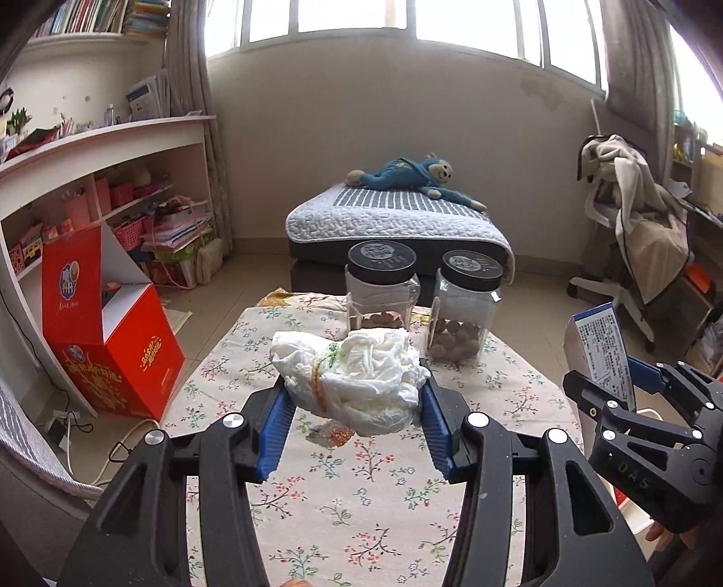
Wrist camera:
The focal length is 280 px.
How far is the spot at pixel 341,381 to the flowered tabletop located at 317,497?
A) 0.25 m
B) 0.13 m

A) 0.25 m

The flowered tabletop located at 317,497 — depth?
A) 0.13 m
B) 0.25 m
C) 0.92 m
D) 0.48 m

B) 0.25 m

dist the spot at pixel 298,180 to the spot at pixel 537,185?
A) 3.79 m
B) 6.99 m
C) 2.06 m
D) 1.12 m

D) 1.12 m

